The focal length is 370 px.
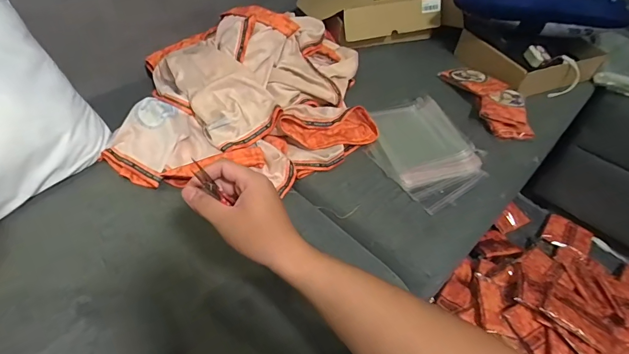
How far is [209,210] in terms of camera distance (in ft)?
1.17

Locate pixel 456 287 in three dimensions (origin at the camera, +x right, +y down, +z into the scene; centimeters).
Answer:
(32.3, 25.2, 83.9)

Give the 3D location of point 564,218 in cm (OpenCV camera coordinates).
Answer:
(75.1, 12.6, 110.4)

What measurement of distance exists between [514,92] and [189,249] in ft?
2.36

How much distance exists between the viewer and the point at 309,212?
60.1 cm

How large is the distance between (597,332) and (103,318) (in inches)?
33.04

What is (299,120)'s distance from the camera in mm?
666

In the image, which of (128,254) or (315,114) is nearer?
(128,254)

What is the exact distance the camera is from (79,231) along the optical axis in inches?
22.26

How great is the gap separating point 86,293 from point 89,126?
279mm

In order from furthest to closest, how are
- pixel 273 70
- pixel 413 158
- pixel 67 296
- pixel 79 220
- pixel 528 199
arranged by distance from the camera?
1. pixel 528 199
2. pixel 413 158
3. pixel 273 70
4. pixel 79 220
5. pixel 67 296

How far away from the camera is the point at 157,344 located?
0.44 m

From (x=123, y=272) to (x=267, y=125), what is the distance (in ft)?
1.05

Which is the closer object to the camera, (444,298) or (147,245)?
(147,245)

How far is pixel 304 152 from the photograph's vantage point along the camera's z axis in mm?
667

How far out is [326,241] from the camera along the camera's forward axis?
56.4cm

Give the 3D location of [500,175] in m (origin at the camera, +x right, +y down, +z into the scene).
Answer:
(0.391, -0.003, 0.773)

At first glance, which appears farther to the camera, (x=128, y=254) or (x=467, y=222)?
(x=467, y=222)

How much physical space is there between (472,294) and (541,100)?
49.8 centimetres

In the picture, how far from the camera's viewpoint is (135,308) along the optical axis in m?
0.46

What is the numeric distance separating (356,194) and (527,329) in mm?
459

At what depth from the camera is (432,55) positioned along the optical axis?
3.350 ft

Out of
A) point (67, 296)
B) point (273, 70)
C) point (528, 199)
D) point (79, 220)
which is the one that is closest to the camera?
point (67, 296)
